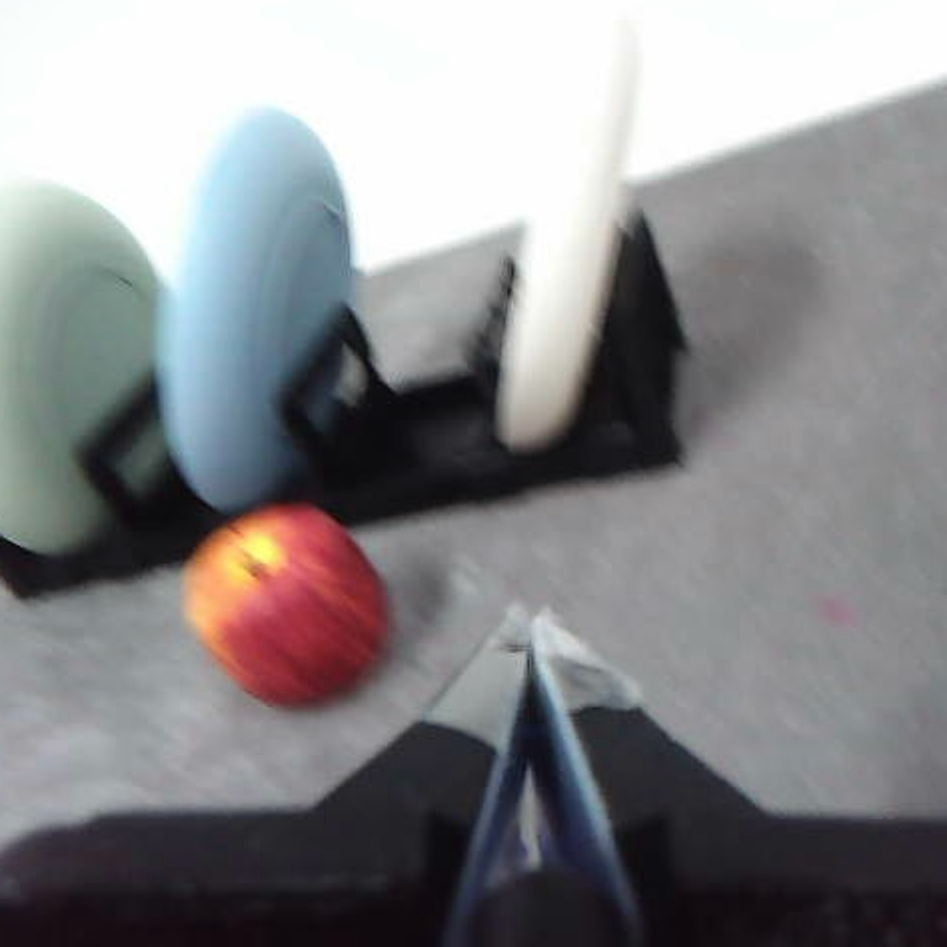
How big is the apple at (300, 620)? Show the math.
Real size ≈ 8.0 cm
Opposite edges: (228, 524), (349, 686)
Size in pixels = √((349 - 228)² + (686 - 524)²) = 202 px
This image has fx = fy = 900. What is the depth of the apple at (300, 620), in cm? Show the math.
Distance = focal length · real size / size in pixels = 900 · 8.0 / 202 = 35.6 cm
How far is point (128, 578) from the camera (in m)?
0.505
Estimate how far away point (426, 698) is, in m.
0.341
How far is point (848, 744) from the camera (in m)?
0.263
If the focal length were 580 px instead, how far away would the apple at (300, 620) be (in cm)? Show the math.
Distance = focal length · real size / size in pixels = 580 · 8.0 / 202 = 23.0 cm
